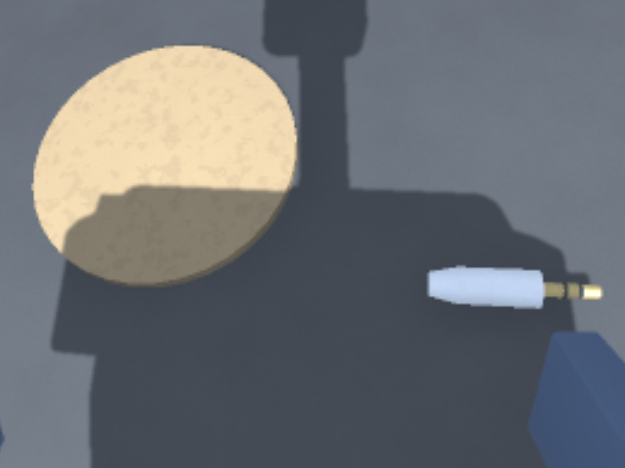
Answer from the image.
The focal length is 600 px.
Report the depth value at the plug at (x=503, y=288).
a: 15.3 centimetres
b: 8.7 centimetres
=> a
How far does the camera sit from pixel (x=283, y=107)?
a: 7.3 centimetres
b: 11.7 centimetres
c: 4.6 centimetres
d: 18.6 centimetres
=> d
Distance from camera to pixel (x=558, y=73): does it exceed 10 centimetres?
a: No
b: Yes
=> b
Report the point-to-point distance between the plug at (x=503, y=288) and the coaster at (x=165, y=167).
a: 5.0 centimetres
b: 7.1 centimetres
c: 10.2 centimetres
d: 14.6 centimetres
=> c
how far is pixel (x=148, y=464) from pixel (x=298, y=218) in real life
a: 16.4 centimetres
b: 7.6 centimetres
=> b
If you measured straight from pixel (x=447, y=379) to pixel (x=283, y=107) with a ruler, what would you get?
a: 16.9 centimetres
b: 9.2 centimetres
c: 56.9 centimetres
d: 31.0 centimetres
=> b
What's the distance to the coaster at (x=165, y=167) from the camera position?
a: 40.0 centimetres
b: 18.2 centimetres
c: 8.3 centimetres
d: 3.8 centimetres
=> b
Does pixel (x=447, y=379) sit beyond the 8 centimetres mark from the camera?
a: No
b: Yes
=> b
